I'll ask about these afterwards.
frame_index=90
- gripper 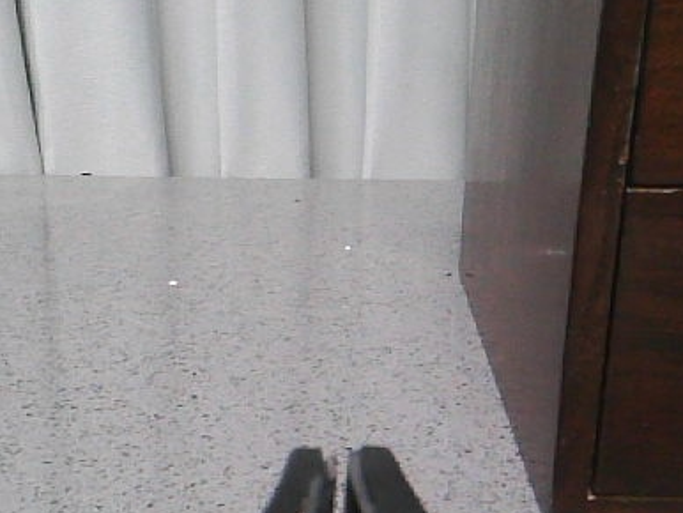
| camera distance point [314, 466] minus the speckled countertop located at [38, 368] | -0.296 m |
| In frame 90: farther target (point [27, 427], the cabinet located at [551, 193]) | Point [27, 427] |
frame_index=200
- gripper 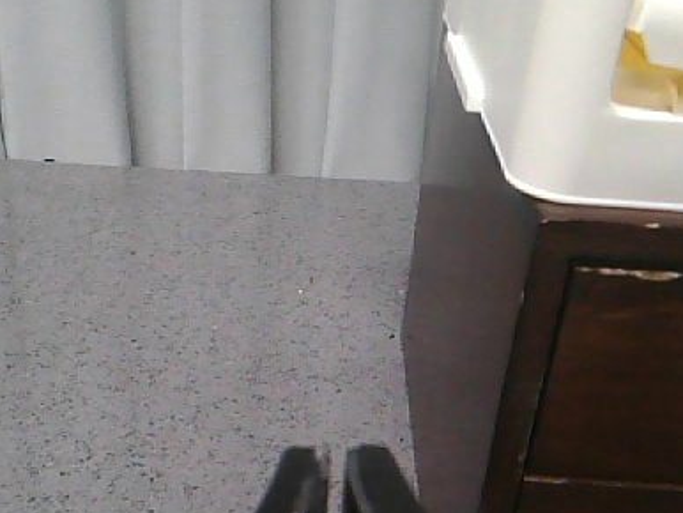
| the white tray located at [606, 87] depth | 0.245 m |
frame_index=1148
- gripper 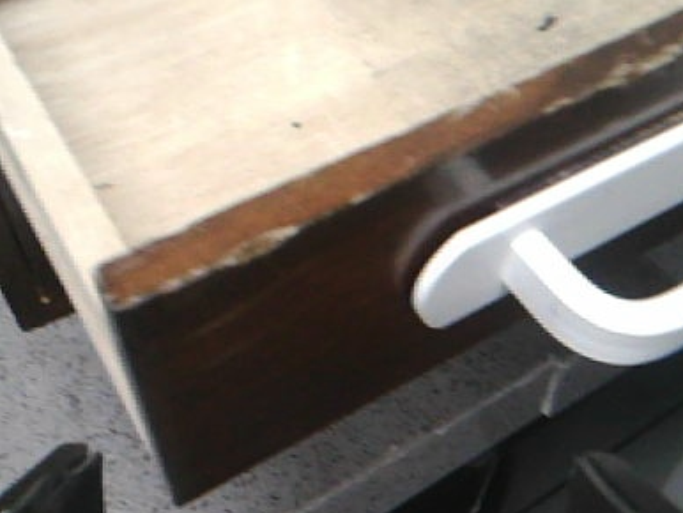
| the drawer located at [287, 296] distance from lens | 0.149 m |
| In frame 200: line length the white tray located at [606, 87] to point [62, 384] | 0.368 m |
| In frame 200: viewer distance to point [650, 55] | 0.243 m |
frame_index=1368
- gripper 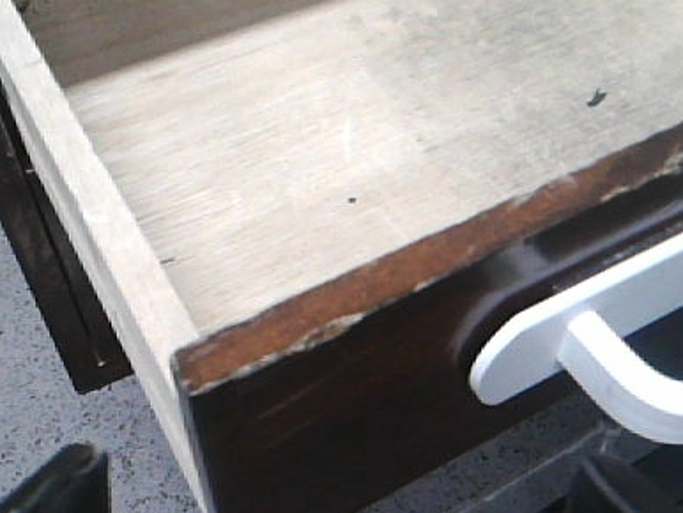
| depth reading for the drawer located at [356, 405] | 0.162 m |
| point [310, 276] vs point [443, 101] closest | Point [310, 276] |
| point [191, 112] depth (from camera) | 0.290 m |
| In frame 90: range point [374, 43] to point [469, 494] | 0.485 m |
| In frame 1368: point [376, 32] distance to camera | 0.318 m |
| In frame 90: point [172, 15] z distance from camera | 0.722 m |
